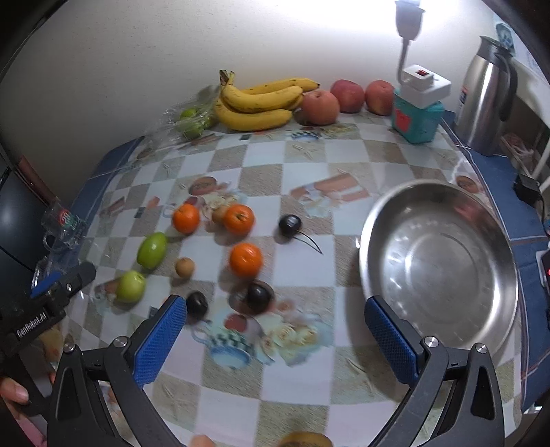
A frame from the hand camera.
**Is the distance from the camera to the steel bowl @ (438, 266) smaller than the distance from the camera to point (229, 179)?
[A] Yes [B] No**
A

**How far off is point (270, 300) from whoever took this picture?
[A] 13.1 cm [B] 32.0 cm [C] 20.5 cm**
C

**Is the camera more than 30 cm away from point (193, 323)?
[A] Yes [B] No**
B

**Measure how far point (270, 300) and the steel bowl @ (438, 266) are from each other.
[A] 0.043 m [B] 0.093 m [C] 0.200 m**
C

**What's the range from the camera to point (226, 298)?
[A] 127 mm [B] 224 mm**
B

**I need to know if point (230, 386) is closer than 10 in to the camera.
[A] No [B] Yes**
B

